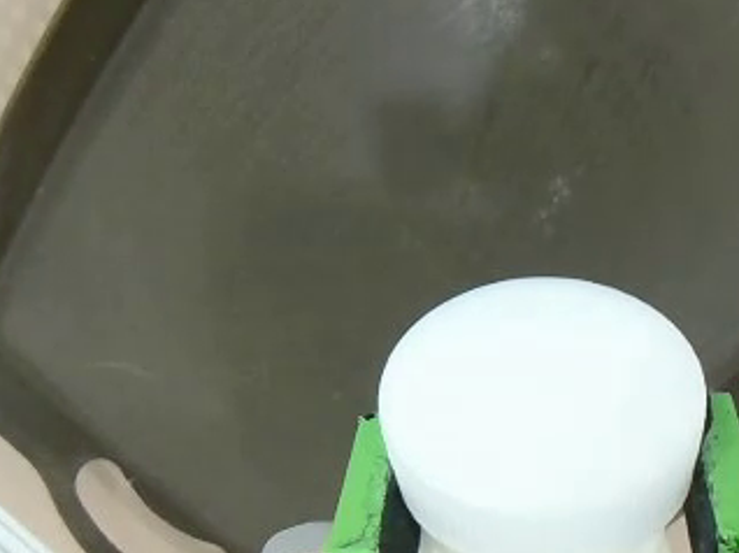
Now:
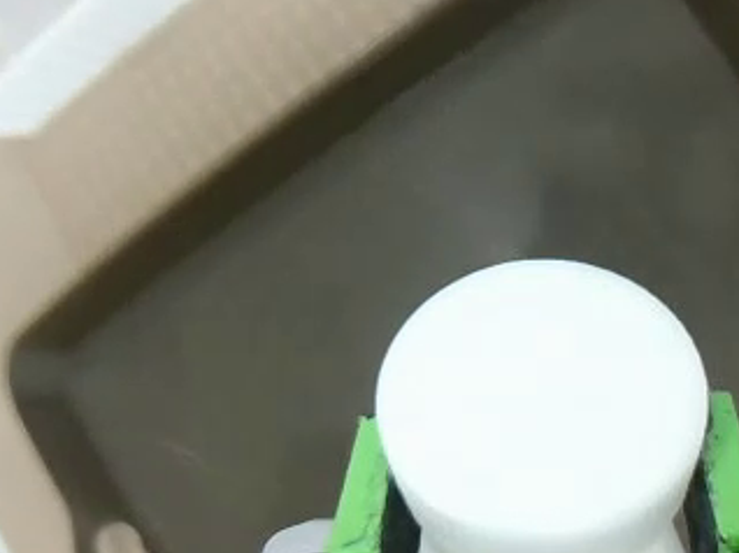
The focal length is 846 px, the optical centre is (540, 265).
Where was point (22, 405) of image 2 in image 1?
out of view
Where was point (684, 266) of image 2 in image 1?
out of view
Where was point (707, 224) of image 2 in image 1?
out of view
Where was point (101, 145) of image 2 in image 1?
out of view
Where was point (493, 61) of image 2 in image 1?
out of view
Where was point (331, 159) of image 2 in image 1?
out of view
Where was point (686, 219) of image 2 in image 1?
out of view
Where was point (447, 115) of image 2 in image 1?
out of view
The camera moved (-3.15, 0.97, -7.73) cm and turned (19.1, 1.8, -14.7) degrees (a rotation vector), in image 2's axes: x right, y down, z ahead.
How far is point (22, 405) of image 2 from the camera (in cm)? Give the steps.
In image 1: out of view, so can't triangulate
Estimated depth: about 35.7 cm
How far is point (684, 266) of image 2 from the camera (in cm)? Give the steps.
In image 1: out of view, so can't triangulate
Estimated depth: about 35.1 cm
